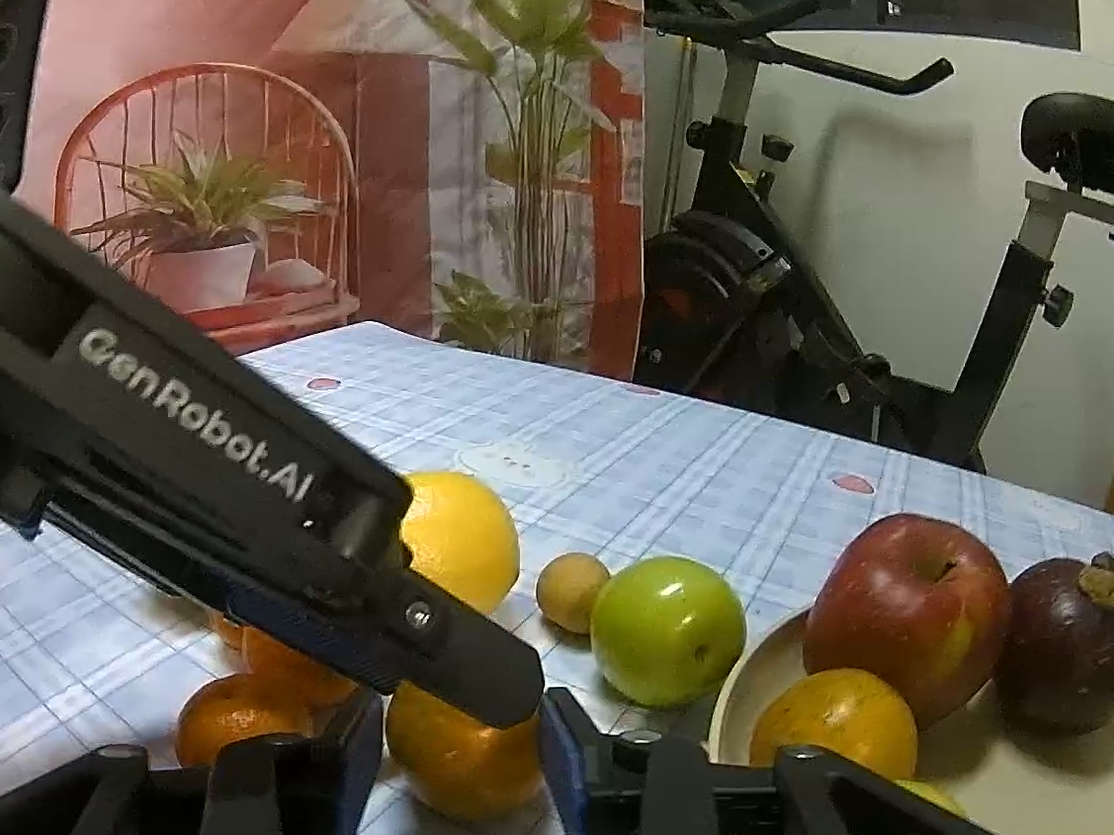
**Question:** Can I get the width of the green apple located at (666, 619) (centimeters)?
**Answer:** 4.5

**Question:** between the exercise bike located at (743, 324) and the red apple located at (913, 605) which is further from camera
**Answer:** exercise bike

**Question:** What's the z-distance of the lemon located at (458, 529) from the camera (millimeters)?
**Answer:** 228

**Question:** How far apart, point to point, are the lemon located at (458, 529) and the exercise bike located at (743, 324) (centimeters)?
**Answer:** 103.9

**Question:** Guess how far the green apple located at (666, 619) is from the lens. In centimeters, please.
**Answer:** 20.1

